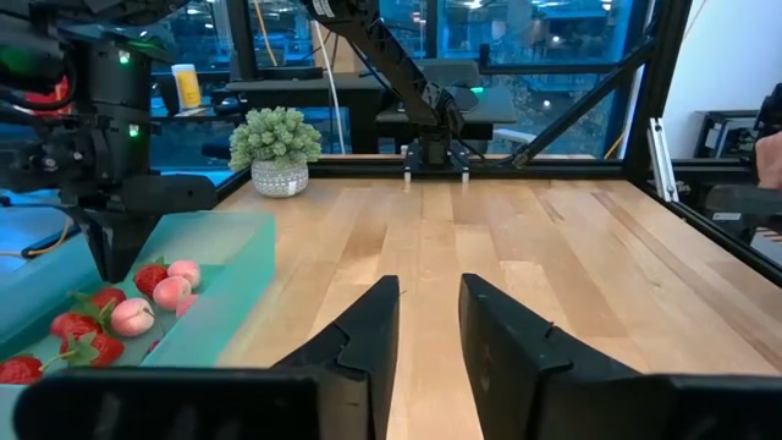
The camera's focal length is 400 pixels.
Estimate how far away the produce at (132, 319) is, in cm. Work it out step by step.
Physical size ≈ 3.3 cm
Opposite edges: (132, 298), (132, 336)
Apparent size = 336 − 298 = 38 px
Depth = focal length × physical size / apparent size = 400 × 3.3 / 38 = 34.7 cm
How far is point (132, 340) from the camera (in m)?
0.349
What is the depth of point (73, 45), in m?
0.307
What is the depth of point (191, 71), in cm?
223.7
